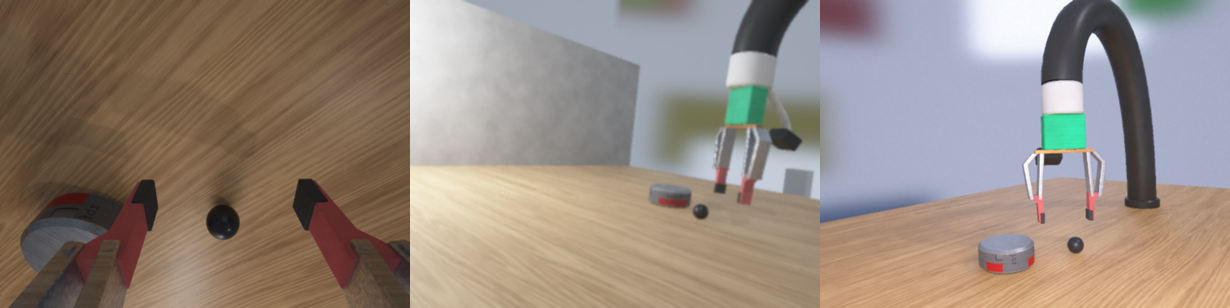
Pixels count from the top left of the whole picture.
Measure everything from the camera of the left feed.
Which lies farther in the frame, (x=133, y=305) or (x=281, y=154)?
(x=133, y=305)

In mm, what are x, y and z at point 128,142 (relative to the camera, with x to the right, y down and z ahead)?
(-55, -8, 156)

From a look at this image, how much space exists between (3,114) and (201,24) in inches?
5.65

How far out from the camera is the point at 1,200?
0.186 metres

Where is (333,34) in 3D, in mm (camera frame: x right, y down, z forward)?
(71, -66, 121)

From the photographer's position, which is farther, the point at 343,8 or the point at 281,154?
the point at 281,154

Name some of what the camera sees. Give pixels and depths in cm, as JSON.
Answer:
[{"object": "ball", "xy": [223, 222], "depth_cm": 16.2}, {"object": "can", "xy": [66, 225], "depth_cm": 15.0}]

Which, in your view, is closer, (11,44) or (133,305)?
(11,44)

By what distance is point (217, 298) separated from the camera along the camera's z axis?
10.12 inches

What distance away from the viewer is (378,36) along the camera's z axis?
121mm

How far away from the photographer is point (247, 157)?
16.1 centimetres

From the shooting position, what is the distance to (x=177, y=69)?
131mm

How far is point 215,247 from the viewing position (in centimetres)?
21.2

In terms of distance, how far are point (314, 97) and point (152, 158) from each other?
11.8 centimetres

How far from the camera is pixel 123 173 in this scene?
170 millimetres

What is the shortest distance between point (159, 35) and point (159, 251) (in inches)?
7.45

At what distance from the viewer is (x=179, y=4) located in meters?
0.115

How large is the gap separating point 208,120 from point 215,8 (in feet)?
0.207
